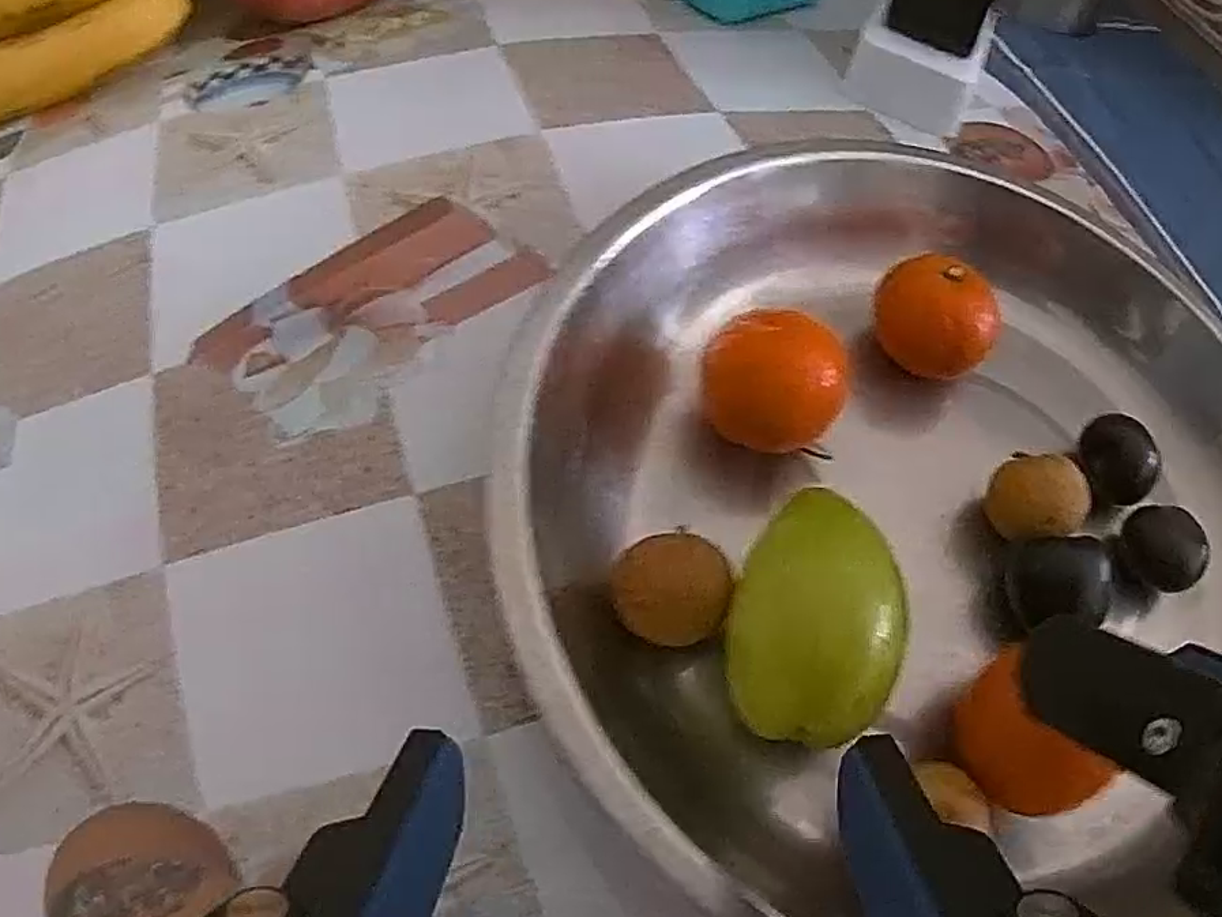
A gripper closing on the green fruit near [820, 604] needs an opening of about 3.6 cm.
From the viewpoint of this photo, the green fruit near [820, 604] is 15.8 cm away.
